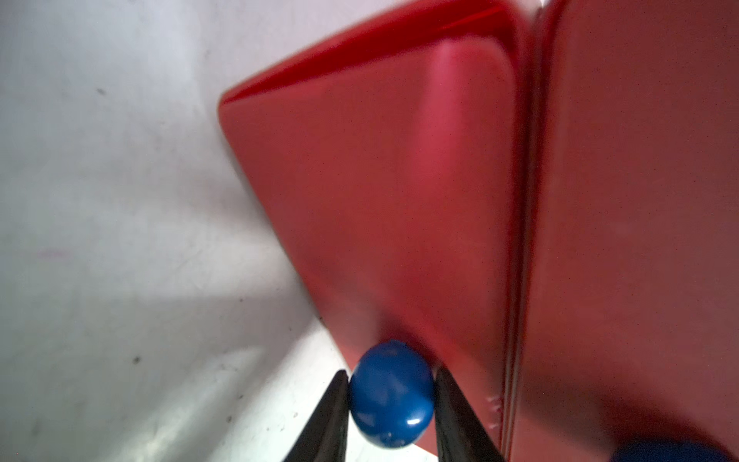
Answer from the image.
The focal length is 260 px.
### Range to the spot at x=392, y=268 (inches)? Tell me briefly.
Maybe 2.8 inches.

### Which one is less deep in the scene, the spot at x=310, y=399 or the spot at x=394, y=427? Tell me briefly.
The spot at x=394, y=427 is the nearer one.

### What is the true 3D distance from the spot at x=310, y=399 to the spot at x=191, y=78 (inches)? Tell me briefly.
That's roughly 4.5 inches.

